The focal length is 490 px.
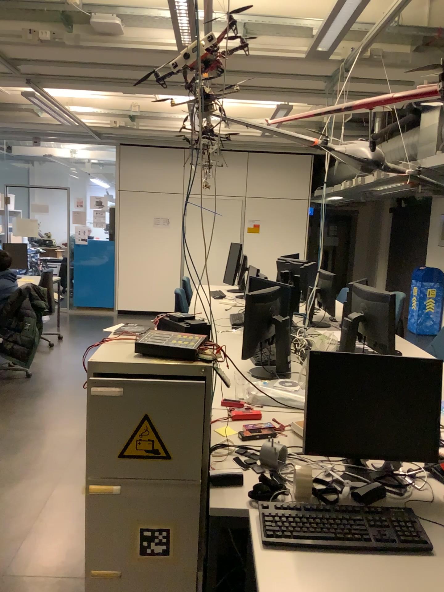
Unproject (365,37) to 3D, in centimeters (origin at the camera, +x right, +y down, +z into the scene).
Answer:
(93, -163, 318)

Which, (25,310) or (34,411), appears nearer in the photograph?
(34,411)

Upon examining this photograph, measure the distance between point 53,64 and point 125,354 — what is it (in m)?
3.31

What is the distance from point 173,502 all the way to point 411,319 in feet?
9.69

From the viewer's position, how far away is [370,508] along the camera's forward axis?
1430 mm

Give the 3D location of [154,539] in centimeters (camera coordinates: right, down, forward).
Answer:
(-22, 83, 163)

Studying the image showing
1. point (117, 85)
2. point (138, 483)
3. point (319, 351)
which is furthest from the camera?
point (117, 85)

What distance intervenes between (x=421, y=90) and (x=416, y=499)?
137 centimetres

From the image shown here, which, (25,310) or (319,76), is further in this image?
(25,310)

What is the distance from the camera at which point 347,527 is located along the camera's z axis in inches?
53.1

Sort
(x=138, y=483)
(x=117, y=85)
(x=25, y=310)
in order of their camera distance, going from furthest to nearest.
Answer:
(x=25, y=310), (x=117, y=85), (x=138, y=483)

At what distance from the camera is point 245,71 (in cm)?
401

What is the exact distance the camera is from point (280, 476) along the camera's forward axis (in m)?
1.60

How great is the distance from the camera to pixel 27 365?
4.79 meters

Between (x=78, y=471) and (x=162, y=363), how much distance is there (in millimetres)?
1800

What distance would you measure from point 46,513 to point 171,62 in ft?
10.6

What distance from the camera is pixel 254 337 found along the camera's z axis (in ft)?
8.98

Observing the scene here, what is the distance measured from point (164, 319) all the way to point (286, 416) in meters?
0.69

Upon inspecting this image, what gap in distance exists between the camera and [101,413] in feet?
5.20

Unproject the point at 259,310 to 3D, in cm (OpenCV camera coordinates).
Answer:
(21, 11, 272)

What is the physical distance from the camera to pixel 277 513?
138 cm

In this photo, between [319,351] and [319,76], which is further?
[319,76]

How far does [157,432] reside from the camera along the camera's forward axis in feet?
5.21
